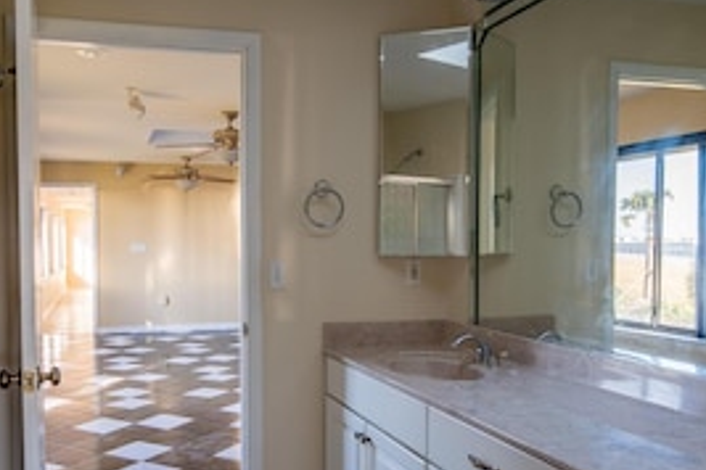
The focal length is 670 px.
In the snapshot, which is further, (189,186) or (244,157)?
(189,186)

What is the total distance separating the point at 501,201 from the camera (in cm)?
269

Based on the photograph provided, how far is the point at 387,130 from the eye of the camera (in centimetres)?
281

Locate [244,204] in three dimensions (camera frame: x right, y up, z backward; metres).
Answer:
(-0.45, 0.12, -2.64)

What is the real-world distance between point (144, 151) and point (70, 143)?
2.93 feet

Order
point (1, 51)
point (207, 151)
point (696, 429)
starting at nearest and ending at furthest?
point (696, 429)
point (1, 51)
point (207, 151)

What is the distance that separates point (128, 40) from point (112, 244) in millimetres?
6850

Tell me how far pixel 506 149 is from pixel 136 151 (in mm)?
6153

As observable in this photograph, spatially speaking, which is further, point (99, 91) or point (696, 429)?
point (99, 91)

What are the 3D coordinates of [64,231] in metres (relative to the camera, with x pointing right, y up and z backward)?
(-4.91, 0.05, -10.87)

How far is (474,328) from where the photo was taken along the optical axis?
2724 millimetres

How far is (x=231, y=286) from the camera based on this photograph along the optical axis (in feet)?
31.1

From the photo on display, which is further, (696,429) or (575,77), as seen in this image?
(575,77)

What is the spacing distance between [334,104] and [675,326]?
150cm

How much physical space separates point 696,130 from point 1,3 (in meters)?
2.22

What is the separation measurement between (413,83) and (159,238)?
7.02 metres

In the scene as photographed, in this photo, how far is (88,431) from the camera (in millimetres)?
4226

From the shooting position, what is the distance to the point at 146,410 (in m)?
4.82

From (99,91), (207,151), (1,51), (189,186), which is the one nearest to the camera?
(1,51)

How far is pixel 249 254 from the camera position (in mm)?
2632

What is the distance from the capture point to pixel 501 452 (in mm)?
1550

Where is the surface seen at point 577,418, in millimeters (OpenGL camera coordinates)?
(547, -461, -1692)

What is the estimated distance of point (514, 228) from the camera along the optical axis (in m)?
2.61
